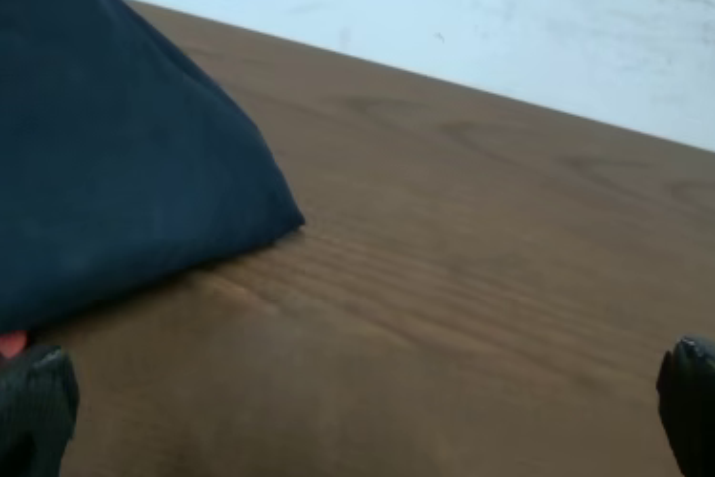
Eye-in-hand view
Aligning the TCP with the navy cloth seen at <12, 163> requires a shift to the left.
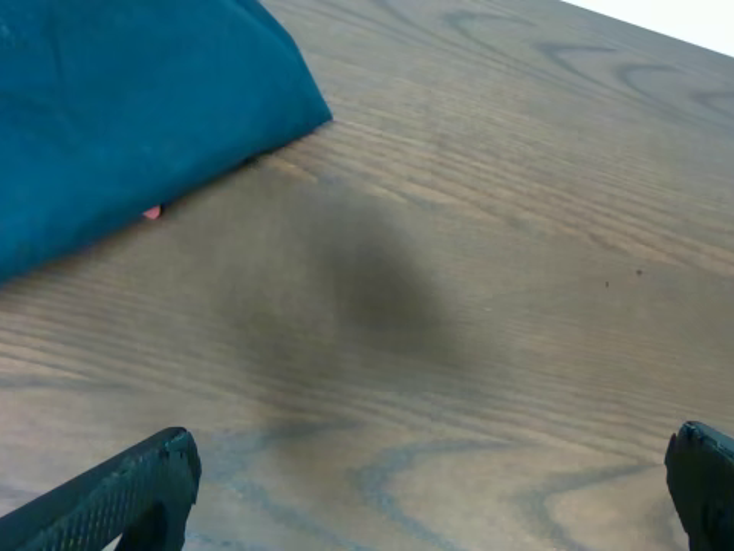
Aligning the TCP with the navy cloth seen at <116, 97> requires a shift to the left.
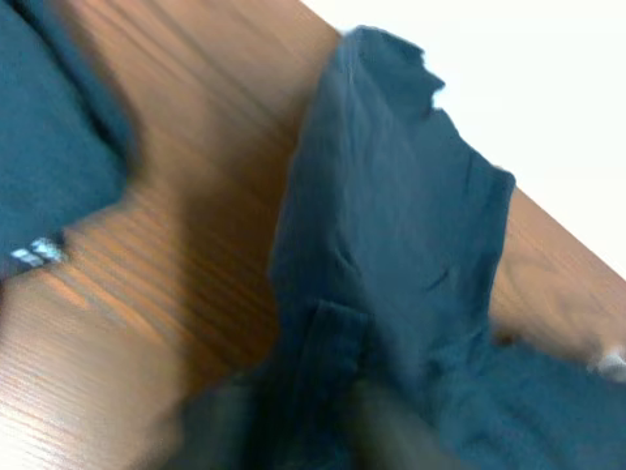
Aligning the TCP with the navy cloth seen at <4, 129> requires a shift to the left.
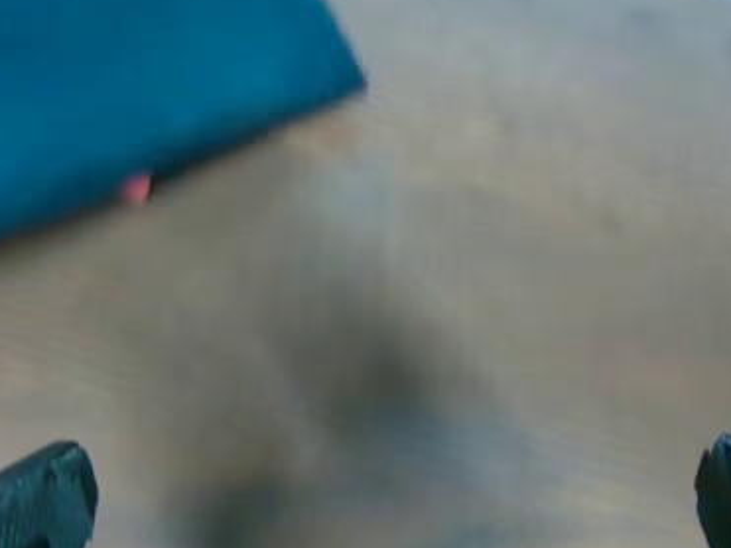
Aligning the TCP with the navy cloth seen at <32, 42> requires a shift to the left.
